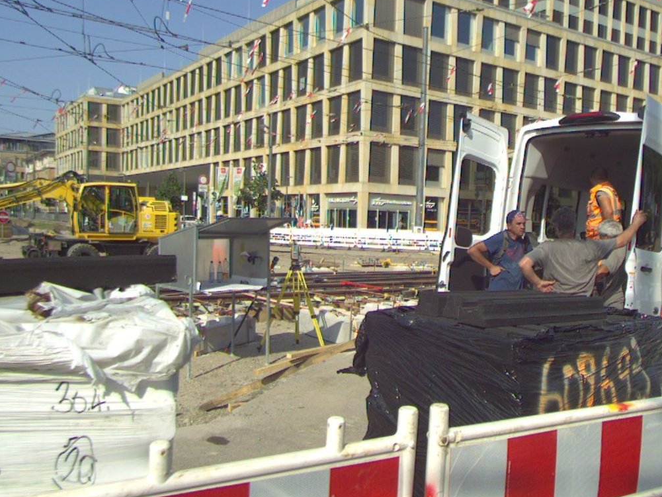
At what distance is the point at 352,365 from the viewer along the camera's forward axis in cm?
714

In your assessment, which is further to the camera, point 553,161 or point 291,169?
point 291,169

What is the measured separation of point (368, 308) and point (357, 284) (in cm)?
253

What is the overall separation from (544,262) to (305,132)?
5130 cm

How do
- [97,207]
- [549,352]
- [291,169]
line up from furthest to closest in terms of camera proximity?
[291,169] → [97,207] → [549,352]

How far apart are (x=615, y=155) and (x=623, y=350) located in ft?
23.1

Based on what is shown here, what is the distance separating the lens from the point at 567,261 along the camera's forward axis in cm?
510

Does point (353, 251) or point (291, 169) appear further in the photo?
point (291, 169)

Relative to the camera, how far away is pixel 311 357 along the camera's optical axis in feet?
25.5

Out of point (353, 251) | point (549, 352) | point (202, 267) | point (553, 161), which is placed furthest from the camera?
point (353, 251)

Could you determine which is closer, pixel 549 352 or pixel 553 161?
pixel 549 352

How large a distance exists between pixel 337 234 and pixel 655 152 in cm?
2994

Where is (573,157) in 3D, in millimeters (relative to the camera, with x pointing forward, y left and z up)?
(7900, -2969, 1078)

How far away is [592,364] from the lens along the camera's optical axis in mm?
2302

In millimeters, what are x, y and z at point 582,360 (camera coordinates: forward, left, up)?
(2257, -883, -377)

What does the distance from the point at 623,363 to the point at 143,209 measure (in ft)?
72.1

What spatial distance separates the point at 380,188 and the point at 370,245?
17091 millimetres

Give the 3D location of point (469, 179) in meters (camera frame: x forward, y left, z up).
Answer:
(8.28, -1.77, 0.85)

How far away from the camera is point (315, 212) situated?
178 feet

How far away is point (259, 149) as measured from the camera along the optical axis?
206 ft

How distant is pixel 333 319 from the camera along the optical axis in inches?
438

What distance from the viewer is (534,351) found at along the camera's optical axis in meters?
2.11

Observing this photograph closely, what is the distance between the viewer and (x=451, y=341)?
2189 millimetres
